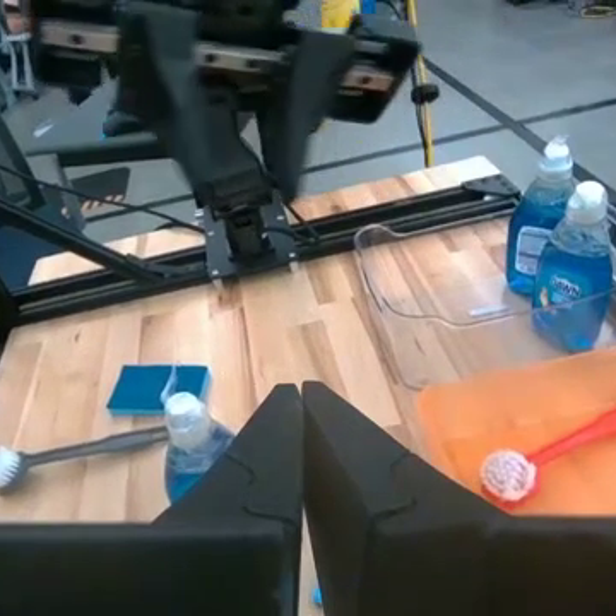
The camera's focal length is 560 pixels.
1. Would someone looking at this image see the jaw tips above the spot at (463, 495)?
Yes.
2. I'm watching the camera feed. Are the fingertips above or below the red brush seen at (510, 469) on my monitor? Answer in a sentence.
In the image, the fingertips are above the red brush seen at (510, 469).
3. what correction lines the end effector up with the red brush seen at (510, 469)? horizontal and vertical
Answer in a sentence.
The move is 19.4 centimetres to the right and 21.1 centimetres down.
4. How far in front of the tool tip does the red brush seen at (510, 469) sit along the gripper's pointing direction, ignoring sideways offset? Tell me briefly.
26.6 centimetres along the approach axis.
